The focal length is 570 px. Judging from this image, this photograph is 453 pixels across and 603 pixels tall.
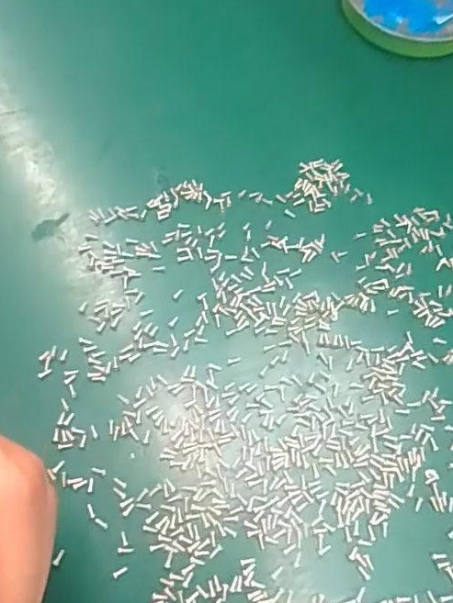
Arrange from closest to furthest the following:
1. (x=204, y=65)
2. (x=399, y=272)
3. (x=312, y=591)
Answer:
1. (x=312, y=591)
2. (x=399, y=272)
3. (x=204, y=65)

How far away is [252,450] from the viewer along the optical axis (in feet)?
0.572

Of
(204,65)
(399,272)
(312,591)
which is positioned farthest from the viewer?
(204,65)

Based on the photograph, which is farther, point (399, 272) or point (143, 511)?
point (399, 272)

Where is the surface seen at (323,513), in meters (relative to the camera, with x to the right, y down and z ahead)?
(0.029, 0.062, 0.167)

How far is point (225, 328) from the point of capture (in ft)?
0.625

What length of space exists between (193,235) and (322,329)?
5.6 centimetres

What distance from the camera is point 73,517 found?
16.6cm

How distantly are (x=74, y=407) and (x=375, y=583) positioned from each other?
102mm

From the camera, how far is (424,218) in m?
0.209

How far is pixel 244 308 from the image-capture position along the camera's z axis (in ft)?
0.632

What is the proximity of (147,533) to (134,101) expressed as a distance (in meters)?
0.556

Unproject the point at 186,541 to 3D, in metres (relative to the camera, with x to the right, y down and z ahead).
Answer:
(-0.011, 0.068, 0.164)

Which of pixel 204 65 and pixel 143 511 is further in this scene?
pixel 204 65

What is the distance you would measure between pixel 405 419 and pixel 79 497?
10.2 centimetres

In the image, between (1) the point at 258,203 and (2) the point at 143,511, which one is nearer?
(2) the point at 143,511

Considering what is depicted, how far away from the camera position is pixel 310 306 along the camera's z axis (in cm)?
19.4

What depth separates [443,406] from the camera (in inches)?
7.13

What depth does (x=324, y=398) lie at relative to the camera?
181mm

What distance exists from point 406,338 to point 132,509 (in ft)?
0.335

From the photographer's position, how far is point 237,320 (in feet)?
0.628

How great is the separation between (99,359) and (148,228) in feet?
0.165

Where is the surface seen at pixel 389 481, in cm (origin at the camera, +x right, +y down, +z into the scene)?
(4.9, 5.4, 17.1)
